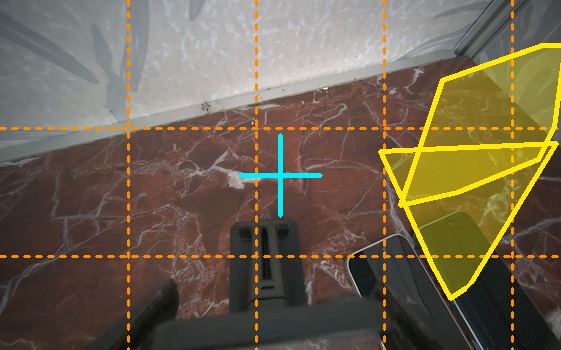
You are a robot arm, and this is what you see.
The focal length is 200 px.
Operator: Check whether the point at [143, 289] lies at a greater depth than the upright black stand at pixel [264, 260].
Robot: Yes.
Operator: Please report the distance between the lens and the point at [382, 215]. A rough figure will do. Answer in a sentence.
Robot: It's about 22 centimeters away.
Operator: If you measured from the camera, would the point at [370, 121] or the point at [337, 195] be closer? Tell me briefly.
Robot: Should be the point at [337, 195].
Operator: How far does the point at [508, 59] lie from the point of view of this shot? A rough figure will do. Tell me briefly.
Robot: Looks like 34 centimeters.
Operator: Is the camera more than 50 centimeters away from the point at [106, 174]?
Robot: No.
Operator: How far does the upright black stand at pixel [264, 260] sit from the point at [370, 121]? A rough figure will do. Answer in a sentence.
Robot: The distance is about 23 centimeters.
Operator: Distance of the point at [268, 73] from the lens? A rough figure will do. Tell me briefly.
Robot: 30 centimeters from the camera.
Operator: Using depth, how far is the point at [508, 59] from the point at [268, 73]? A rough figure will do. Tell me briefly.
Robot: Straight line: 41 centimeters.
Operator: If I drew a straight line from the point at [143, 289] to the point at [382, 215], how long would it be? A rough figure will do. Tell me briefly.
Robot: Estimated: 25 centimeters.
